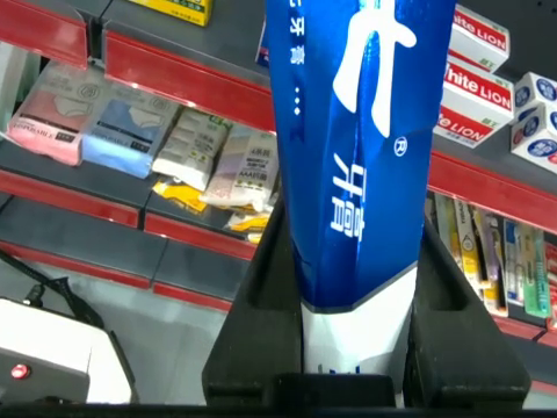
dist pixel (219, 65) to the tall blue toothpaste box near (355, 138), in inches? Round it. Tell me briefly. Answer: ~12 inches
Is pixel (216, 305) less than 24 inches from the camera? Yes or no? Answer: no
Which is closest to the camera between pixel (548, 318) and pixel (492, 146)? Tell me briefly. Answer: Pixel (492, 146) is the nearer one.
